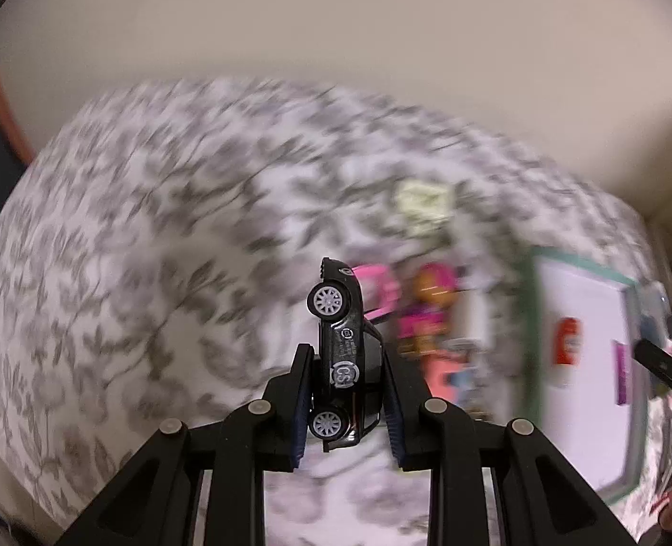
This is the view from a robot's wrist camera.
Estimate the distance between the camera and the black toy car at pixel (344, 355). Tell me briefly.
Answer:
Somewhere near 4.0 inches.
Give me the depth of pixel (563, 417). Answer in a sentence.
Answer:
It's about 8.1 inches away.
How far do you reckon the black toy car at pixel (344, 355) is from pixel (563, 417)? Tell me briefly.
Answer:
About 11.0 inches, straight-line.
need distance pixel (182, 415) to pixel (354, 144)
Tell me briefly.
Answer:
Around 13.3 inches, point to point.
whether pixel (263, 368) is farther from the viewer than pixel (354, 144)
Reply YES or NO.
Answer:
NO.
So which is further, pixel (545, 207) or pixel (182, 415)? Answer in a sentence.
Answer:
Pixel (545, 207) is farther.
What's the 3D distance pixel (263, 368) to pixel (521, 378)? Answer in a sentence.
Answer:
The distance is about 9.3 inches.
